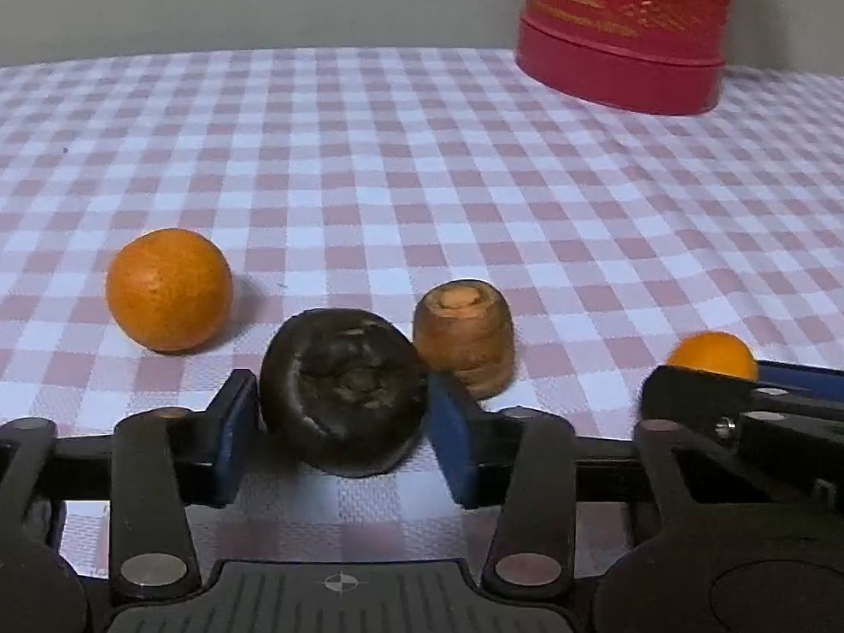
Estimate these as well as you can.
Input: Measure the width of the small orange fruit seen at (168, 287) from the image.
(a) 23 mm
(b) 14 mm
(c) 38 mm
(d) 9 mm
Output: c
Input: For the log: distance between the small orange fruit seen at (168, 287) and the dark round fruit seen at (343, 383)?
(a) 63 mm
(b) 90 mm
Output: a
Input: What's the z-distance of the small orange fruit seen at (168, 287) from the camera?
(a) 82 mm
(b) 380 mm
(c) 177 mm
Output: c
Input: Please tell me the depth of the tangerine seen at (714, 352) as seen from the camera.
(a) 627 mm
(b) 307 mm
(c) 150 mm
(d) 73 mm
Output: c
